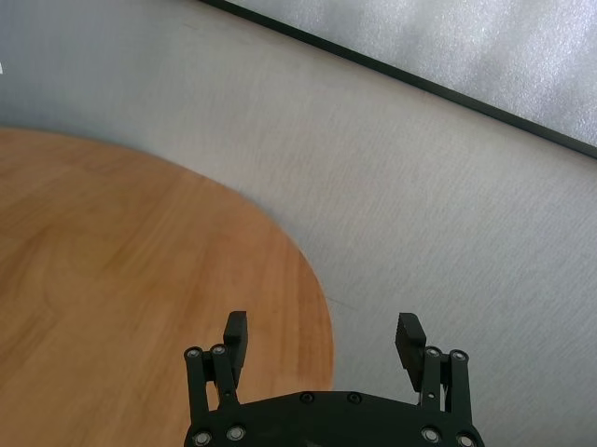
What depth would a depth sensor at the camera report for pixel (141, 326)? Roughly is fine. 31 cm.
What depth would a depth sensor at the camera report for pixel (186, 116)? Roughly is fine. 56 cm.
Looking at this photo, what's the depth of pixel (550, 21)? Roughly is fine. 39 cm.
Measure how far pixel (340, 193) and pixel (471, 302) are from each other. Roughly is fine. 26 cm.
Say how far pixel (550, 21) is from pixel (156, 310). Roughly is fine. 49 cm.
